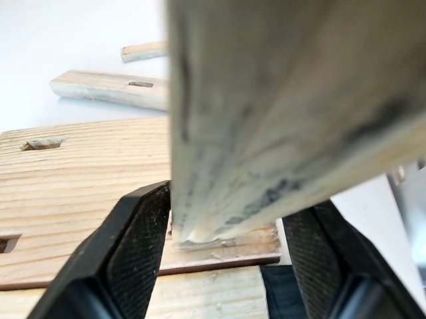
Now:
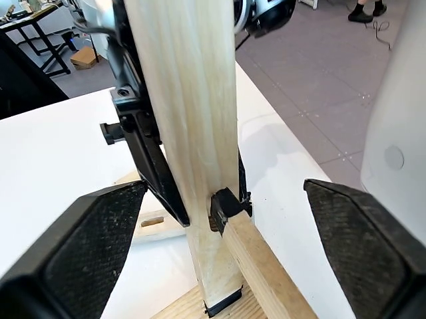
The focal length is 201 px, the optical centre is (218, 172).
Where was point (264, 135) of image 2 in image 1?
hidden
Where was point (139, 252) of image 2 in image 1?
[116, 112]
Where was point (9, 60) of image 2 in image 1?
out of view
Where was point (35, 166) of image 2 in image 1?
[56, 19]
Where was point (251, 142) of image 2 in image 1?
hidden
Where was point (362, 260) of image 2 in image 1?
on the gripper
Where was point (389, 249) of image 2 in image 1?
on the gripper
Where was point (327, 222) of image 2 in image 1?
on the gripper
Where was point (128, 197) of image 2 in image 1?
on the gripper
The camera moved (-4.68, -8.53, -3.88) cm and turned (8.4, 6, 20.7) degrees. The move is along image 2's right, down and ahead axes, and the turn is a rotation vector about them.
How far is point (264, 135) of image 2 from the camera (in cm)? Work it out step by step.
In image 1: hidden, so can't triangulate
Depth ~ 36.8 cm
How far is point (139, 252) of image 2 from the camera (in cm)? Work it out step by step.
In image 1: (116, 112)
Lens distortion: small
Corrected for the turn = (116, 112) rotated by (-8.4, -6, -20.7) degrees = (80, 185)
Disparity in y = 185 - 252 = -67 px
Pixels from centre = 185 - 172 = 13 px
Depth = (focal length * move down - pixels from centre * move ahead) / disparity = (201 * (-8.53) - 13 * (-3.88)) / (-67) = (-1714.53 - (-50.44)) / (-67) = -1664.09 / (-67) = 24.8 cm
